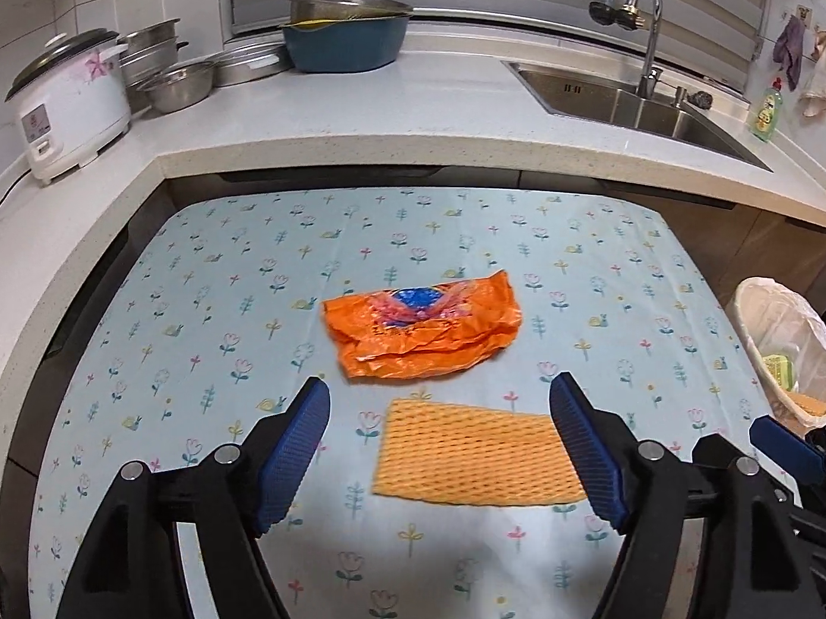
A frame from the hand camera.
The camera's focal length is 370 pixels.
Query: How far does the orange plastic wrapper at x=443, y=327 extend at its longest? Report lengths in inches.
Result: 5.4 in
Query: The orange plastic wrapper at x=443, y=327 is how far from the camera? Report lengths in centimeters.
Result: 26.9 cm
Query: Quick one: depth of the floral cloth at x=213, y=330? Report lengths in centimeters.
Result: 27.7 cm
